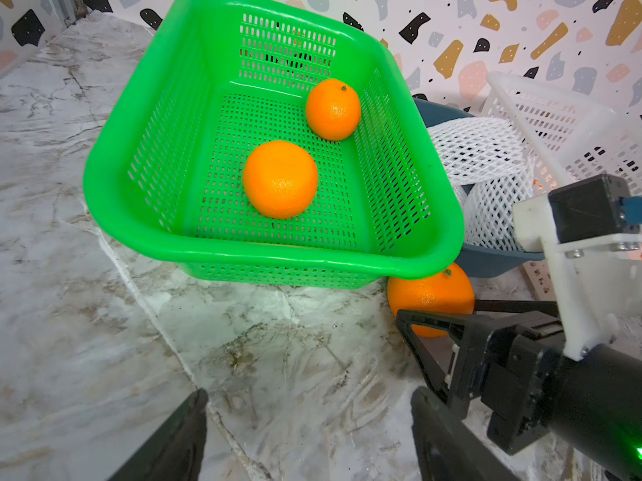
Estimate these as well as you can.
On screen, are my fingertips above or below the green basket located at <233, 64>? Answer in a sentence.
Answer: In the photo, the fingertips are below the green basket located at <233, 64>.
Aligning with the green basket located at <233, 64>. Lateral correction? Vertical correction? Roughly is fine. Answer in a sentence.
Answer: 10 cm to the left and 13 cm up should do it.
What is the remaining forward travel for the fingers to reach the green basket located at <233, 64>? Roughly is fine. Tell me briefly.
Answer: 37 cm more.
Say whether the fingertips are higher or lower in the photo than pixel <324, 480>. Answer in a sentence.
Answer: The fingertips are higher in the photo.
